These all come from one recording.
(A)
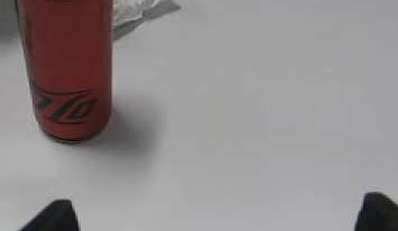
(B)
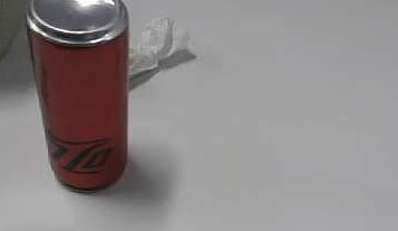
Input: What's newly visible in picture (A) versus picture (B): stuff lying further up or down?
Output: Down.
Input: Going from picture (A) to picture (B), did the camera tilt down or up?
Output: Up.
